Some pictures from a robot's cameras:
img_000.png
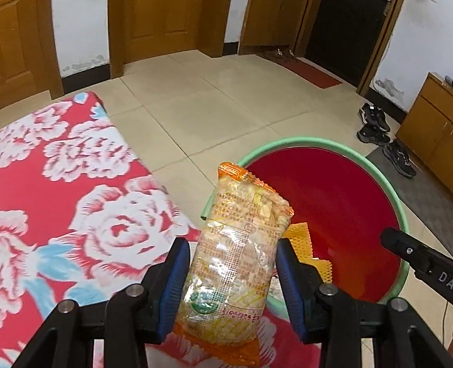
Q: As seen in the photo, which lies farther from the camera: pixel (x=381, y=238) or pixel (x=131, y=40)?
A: pixel (x=131, y=40)
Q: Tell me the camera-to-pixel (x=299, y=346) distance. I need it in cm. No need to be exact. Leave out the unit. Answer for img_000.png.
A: 13
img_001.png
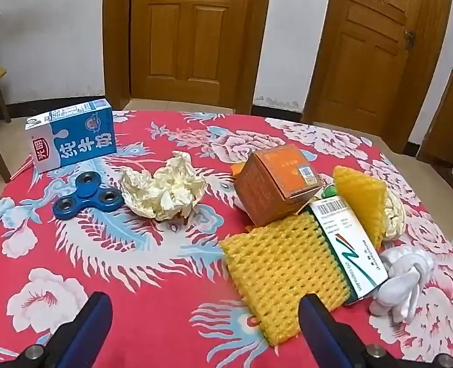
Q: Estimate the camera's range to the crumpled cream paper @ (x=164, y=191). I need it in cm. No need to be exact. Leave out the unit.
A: 22
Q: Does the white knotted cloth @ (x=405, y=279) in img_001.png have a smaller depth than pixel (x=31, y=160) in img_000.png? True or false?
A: true
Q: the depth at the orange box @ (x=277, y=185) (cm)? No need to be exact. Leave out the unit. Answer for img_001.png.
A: 19
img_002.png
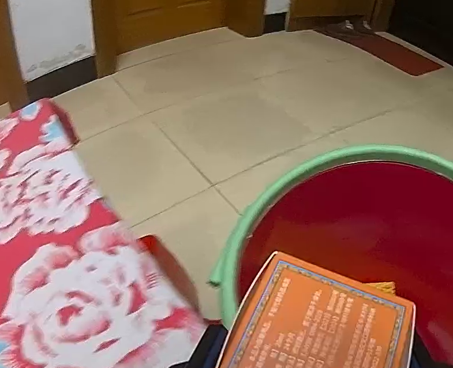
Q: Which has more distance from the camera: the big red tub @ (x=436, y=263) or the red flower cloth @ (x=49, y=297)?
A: big red tub
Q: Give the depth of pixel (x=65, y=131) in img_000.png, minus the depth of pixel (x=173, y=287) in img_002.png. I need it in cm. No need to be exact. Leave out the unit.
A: 7
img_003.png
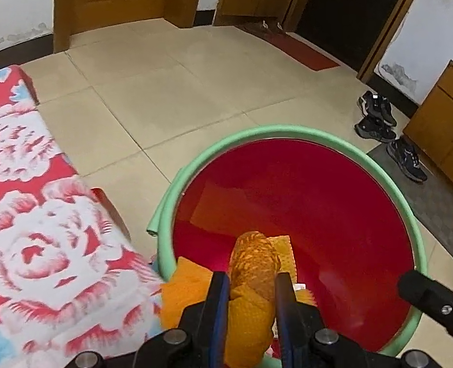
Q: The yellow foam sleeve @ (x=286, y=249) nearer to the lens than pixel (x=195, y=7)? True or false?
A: true
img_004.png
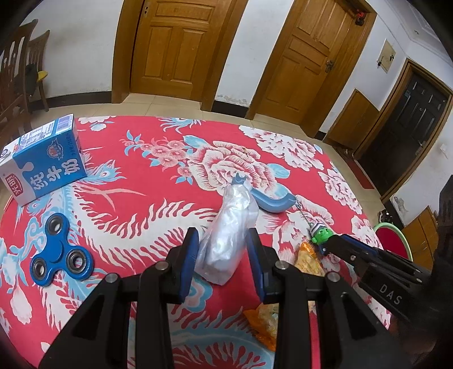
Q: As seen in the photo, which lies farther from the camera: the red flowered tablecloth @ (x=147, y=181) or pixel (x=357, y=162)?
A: pixel (x=357, y=162)
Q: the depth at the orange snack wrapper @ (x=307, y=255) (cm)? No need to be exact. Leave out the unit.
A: 15
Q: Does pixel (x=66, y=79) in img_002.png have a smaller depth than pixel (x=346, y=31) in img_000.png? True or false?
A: true
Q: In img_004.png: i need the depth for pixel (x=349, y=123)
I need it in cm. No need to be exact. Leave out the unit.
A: 177
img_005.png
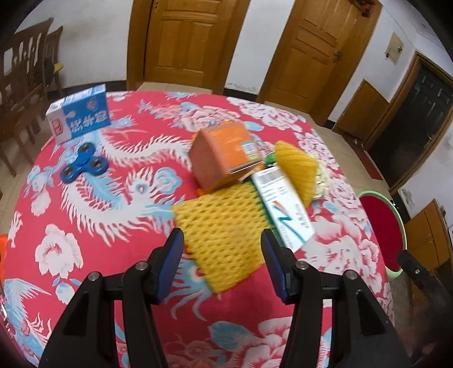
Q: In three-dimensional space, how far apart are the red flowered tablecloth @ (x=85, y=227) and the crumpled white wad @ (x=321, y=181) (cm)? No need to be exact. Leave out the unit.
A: 28
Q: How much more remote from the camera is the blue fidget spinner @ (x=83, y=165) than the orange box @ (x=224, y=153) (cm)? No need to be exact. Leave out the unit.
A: 3
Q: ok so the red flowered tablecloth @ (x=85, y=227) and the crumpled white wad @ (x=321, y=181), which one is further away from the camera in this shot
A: crumpled white wad
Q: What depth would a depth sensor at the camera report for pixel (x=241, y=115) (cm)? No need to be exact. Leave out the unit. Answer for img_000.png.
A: 133
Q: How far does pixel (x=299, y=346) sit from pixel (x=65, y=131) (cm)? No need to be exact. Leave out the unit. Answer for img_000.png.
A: 32
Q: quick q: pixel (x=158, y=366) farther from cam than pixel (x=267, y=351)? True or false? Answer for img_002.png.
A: true
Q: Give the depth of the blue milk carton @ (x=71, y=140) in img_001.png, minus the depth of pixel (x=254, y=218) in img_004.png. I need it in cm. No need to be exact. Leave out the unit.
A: 15
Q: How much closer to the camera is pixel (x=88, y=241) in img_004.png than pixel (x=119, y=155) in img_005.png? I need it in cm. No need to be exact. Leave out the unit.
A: 9
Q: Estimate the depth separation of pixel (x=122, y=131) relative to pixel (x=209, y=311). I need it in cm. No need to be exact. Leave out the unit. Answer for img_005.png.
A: 11
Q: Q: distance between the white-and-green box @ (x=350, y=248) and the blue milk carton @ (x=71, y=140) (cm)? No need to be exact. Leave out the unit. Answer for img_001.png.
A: 31
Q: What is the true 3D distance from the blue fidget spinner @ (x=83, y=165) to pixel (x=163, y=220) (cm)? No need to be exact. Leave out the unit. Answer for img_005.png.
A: 13
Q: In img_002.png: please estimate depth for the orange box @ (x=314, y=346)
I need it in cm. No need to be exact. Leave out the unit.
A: 8
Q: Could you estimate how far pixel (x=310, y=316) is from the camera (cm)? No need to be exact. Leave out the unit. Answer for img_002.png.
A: 9
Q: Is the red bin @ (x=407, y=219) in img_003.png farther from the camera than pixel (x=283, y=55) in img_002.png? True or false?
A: false
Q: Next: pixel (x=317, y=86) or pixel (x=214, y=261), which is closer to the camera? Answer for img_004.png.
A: pixel (x=214, y=261)
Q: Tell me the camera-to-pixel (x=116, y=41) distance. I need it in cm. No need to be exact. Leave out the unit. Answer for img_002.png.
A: 176
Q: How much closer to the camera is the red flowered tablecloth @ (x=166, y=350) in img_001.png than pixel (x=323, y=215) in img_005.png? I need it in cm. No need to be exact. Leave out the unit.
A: 7
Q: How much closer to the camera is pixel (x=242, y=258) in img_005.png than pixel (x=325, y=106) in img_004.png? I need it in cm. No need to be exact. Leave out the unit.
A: 150
